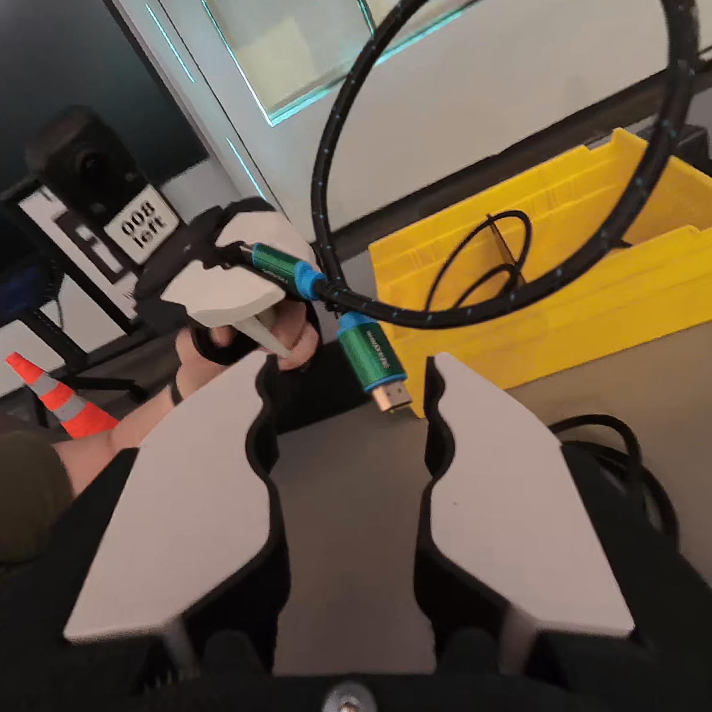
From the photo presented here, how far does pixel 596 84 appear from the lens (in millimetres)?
2612

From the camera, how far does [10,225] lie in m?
1.554

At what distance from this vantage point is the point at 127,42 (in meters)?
1.267

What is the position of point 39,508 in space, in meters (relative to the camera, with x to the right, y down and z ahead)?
(-0.279, 0.136, 0.414)

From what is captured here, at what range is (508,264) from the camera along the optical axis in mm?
471

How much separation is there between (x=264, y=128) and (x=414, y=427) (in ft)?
8.939

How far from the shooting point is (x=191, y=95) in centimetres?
239.0

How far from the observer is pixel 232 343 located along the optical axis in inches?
10.55

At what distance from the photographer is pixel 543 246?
1.800 feet

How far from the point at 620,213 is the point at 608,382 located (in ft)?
1.016

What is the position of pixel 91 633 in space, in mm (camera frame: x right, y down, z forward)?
(-34, 36, 60)

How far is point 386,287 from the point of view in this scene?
0.584 metres

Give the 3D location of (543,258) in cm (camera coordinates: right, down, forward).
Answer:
(21.6, -11.0, 55.3)

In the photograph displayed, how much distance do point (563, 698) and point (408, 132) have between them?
3.009 meters

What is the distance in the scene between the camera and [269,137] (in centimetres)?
278.8
